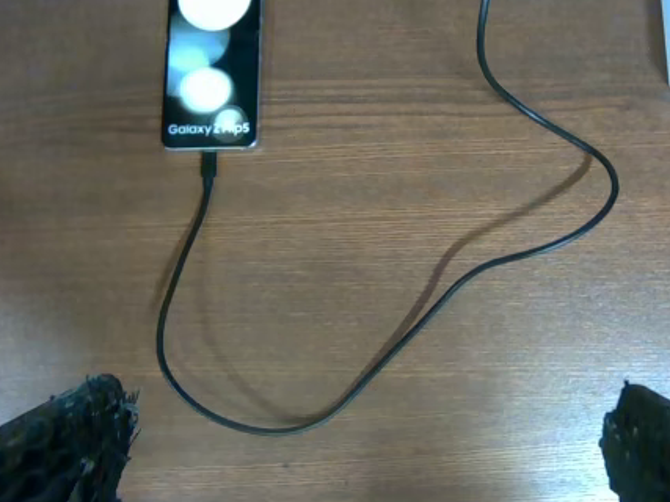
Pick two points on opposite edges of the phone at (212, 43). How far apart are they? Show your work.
True size ≈ 7.2 cm
Edge pixels: (166, 42), (260, 46)
Size in the image = sqrt((260 - 166)^2 + (46 - 42)^2) = 94 px
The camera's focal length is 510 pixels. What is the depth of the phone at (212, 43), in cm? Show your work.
Depth = focal length * true size / size in the image = 510 * 7.2 / 94 = 39.1 cm
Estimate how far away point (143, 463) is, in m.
0.345
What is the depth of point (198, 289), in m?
0.359
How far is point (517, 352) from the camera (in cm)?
34.4
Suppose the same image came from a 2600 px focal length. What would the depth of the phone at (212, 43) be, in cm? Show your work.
Depth = focal length * true size / size in the image = 2600 * 7.2 / 94 = 199.1 cm
